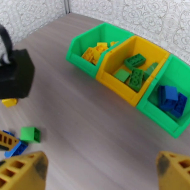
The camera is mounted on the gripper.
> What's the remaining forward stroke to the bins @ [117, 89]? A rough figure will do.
About 22 cm
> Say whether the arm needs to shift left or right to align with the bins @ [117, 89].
Right
